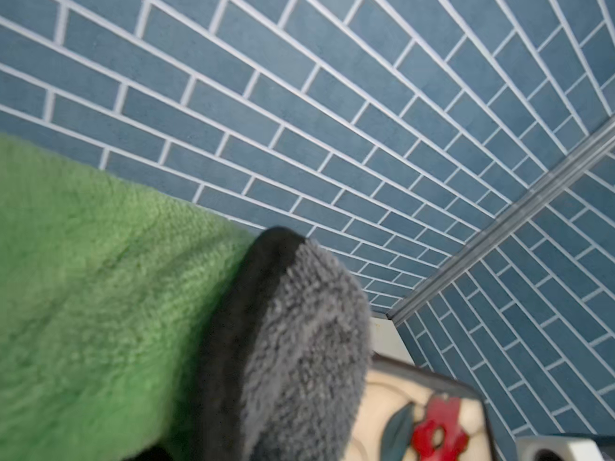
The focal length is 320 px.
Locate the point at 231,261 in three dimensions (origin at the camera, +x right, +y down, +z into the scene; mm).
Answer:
(-17, 7, 68)

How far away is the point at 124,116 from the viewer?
0.34 meters

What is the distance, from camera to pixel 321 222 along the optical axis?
56.3 cm

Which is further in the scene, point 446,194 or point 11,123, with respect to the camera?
point 446,194

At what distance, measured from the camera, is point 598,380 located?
0.58m

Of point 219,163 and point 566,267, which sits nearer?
point 219,163

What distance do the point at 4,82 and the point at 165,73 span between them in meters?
0.15

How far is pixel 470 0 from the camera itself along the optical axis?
0.39m

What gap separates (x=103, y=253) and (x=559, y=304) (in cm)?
78.7

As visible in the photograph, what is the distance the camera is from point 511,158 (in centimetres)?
60.8

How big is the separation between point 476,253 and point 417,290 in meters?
0.16

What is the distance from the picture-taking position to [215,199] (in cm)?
46.2

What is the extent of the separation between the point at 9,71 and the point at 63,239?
368mm

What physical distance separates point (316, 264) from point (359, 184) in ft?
1.56

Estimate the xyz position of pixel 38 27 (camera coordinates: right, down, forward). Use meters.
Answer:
(-0.245, -0.173, 0.272)

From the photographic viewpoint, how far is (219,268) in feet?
0.22

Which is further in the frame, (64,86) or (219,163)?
(219,163)

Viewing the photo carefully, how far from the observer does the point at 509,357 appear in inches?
26.76

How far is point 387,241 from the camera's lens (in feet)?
2.17

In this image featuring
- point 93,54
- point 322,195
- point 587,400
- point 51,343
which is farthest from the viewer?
point 587,400

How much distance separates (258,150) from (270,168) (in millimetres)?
34

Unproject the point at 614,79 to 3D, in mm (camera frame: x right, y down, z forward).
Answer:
(493, -229, 555)

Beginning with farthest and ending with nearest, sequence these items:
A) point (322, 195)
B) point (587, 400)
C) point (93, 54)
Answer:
point (587, 400) > point (322, 195) > point (93, 54)
